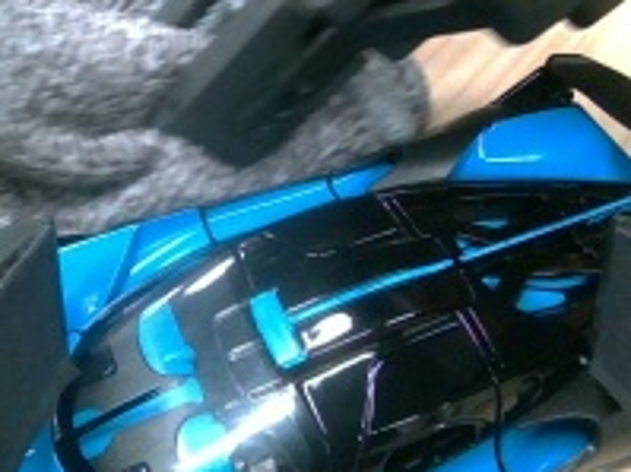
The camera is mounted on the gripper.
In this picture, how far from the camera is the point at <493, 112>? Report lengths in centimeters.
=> About 13.2 cm from the camera.
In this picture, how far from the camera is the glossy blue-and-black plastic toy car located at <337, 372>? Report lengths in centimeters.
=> About 9.3 cm from the camera.
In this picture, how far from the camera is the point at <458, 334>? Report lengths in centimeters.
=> About 9.8 cm from the camera.
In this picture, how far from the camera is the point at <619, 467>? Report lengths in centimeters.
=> About 10.9 cm from the camera.
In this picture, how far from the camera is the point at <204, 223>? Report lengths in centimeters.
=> About 11.7 cm from the camera.
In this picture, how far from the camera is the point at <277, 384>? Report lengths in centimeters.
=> About 9.2 cm from the camera.
